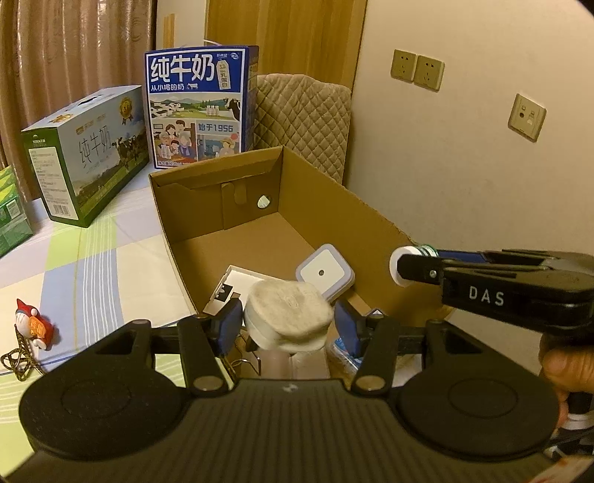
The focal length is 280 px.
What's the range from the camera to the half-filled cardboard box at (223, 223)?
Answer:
17.3 inches
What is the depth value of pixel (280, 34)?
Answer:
22.7 inches
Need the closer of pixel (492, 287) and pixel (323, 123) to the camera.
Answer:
Pixel (492, 287)
